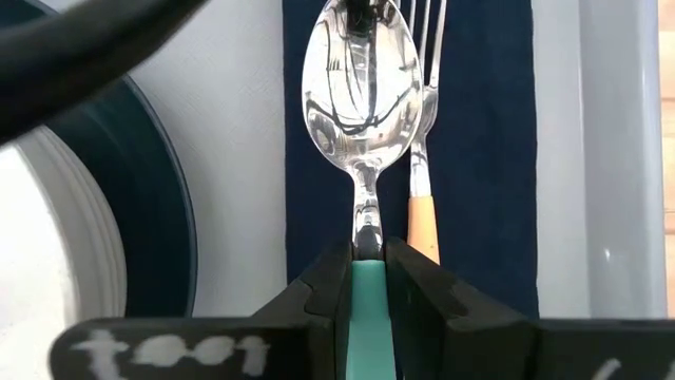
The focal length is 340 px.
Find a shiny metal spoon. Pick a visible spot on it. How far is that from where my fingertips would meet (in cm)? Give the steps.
Where the fingertips would meet: at (371, 253), depth: about 11.0 cm
Shiny metal spoon: at (362, 73), depth: about 11.0 cm
Ahead = object depth - fingertip depth = 11.0 - 11.0 = 0.0 cm
Right of the fingertips: about -0.3 cm
Down from the fingertips: about -5.8 cm
Straight-line distance = sqrt(ahead^2 + right^2 + down^2) = sqrt(0.0^2 + (-0.3)^2 + (-5.8)^2) = 5.8 cm
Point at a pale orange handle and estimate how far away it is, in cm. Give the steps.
Position in the image: (423, 235)
Edges: (408, 232), (435, 229)
Apparent size = sqrt((435 - 408)^2 + (232 - 229)^2) = 27 px
Physical size: about 1.2 cm
Distance = focal length * physical size / apparent size = 340 * 1.2 / 27 = 15.1 cm
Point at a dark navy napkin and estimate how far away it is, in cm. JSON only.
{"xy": [483, 132], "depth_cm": 16.2}
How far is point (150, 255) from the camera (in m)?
0.14
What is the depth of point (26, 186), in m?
0.08
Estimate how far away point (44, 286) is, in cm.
8.1
